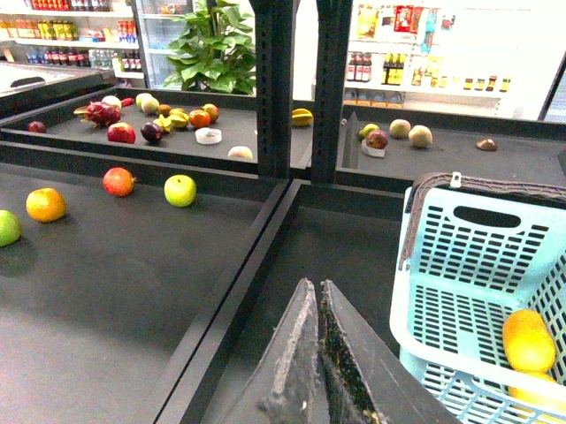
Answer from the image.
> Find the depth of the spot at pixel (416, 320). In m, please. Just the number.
0.605
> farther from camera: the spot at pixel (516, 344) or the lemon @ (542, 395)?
spot at pixel (516, 344)
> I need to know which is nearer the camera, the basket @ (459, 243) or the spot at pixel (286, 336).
spot at pixel (286, 336)
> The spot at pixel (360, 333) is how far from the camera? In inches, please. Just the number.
3.0
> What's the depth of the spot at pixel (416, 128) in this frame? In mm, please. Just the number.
1333
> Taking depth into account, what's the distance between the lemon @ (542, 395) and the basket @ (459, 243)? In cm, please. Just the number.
35.8
